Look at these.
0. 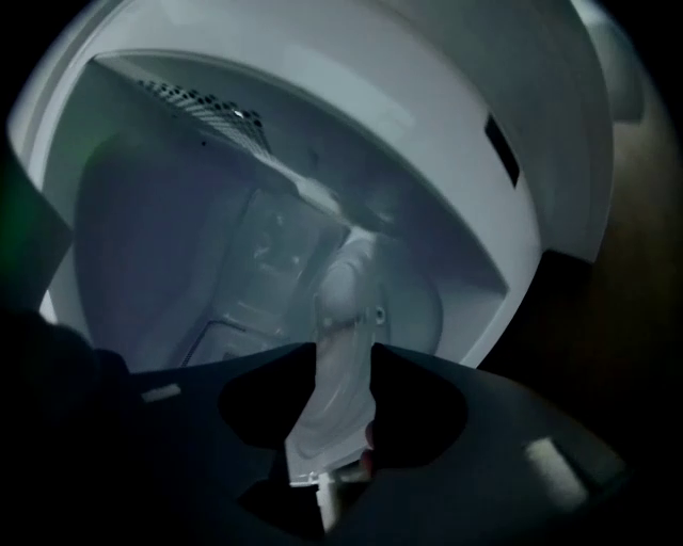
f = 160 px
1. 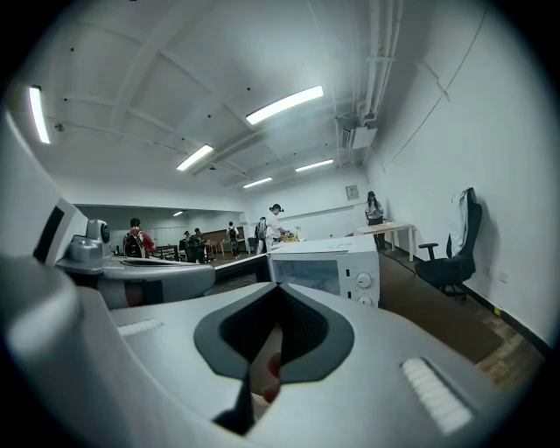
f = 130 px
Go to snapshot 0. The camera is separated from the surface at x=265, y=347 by 28 cm.
